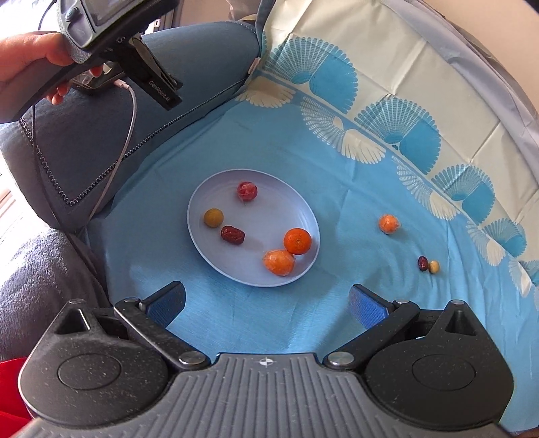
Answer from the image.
Should the robot plan a wider path for the pale blue plate at column 205, row 189 than for the red fruit at column 247, row 190?
Answer: yes
Split the photo with one vertical cut so the cloth-covered backrest at column 421, row 84 and the dark date at column 231, row 235 land in different parts: is the dark date at column 231, row 235 in the right or left part?
Answer: left
The small pale fruit at column 434, row 267 sits toward which compass direction, east or west, if this photo was taken with the camera level and looking north?
Answer: east
